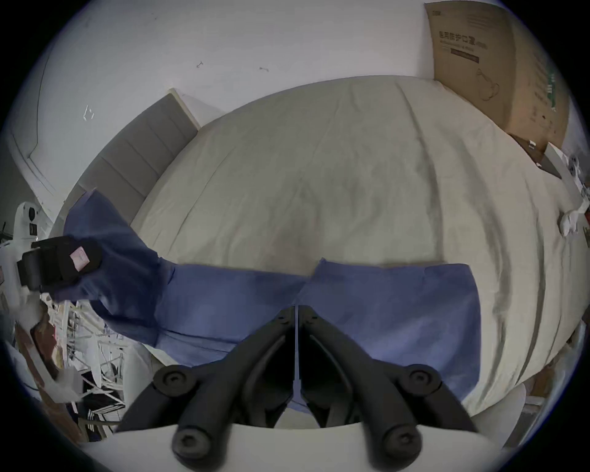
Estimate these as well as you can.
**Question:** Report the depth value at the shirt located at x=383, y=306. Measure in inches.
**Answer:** Around 6.0 inches.

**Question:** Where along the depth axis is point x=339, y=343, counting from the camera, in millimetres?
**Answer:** Estimated at 66 millimetres.

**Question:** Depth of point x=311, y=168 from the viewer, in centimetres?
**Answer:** 29.7 centimetres.

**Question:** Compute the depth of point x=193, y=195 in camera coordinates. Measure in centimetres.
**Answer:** 40.2 centimetres, roughly.

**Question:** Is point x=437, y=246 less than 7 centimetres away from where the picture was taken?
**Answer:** no

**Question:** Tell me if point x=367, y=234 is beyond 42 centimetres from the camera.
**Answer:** no

